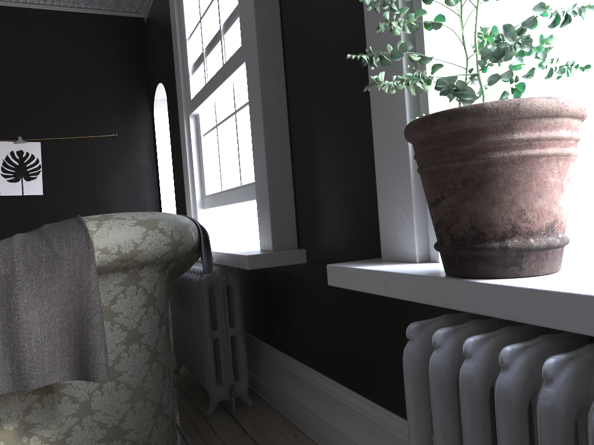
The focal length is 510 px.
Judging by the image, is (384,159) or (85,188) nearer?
(384,159)

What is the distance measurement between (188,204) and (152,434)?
2.20 meters

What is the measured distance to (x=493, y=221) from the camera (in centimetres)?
101

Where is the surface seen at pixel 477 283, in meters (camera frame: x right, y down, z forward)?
(0.36, 0.10, 1.02)

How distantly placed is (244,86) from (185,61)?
114 centimetres

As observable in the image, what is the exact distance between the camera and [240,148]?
3119 mm

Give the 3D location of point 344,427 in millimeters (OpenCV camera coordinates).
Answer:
(203, 831, 2187)

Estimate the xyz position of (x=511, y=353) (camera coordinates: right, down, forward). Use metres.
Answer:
(0.37, 0.21, 0.88)

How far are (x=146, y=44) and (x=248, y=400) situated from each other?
183 inches

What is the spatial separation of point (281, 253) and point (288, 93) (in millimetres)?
775

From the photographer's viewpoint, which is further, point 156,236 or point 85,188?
point 85,188

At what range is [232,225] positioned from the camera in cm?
418

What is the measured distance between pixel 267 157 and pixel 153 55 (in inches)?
152

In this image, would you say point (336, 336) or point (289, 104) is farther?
point (289, 104)

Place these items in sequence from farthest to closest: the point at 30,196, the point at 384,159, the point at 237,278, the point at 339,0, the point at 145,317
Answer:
the point at 30,196, the point at 237,278, the point at 145,317, the point at 339,0, the point at 384,159

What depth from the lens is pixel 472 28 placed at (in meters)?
1.57

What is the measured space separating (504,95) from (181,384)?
9.71 ft

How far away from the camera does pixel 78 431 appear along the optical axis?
193cm

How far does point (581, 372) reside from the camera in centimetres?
80

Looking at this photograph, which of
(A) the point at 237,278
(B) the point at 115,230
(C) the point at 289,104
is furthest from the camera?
(A) the point at 237,278

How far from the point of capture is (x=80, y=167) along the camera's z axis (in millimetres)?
5712

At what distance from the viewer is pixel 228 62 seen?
2931mm

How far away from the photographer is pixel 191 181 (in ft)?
13.0
